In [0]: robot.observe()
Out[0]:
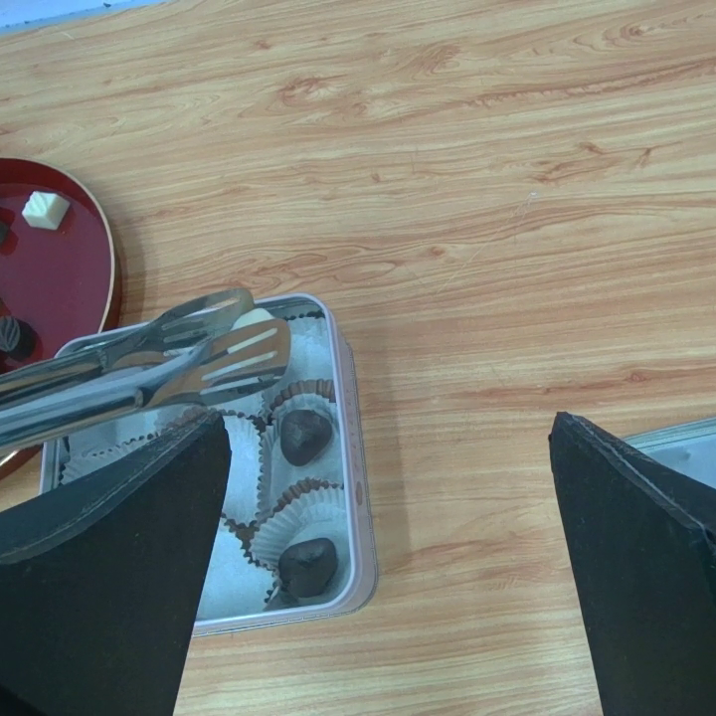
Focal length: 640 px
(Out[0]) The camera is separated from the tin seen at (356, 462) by 37.4cm.
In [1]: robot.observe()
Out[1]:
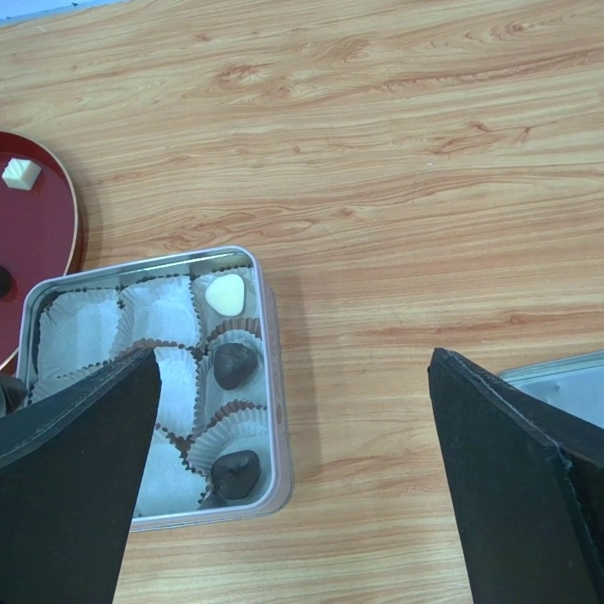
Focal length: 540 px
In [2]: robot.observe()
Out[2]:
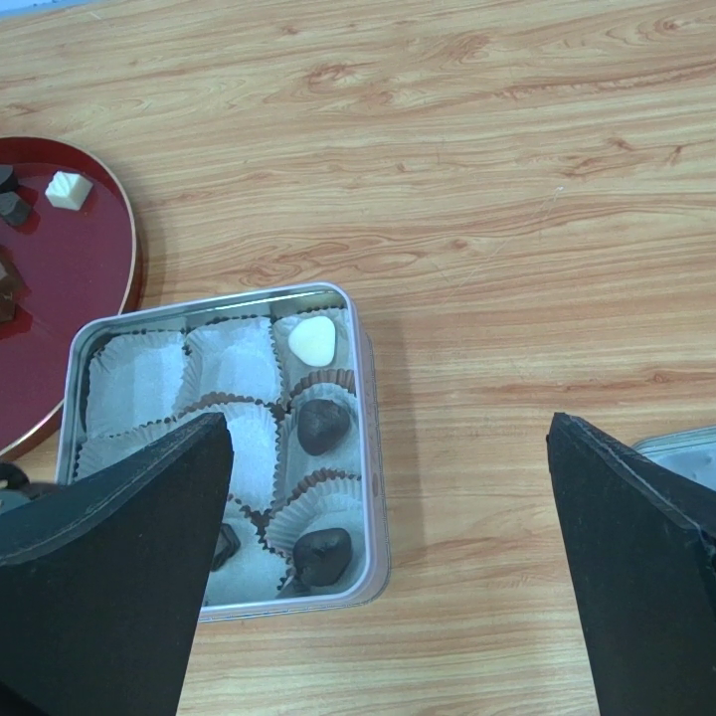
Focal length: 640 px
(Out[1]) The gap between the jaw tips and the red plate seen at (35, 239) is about 43.1cm.
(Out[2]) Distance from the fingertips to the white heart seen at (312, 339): 26.8cm.
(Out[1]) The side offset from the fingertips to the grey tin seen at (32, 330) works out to 19.8cm left.
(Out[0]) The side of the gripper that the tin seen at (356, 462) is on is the left.
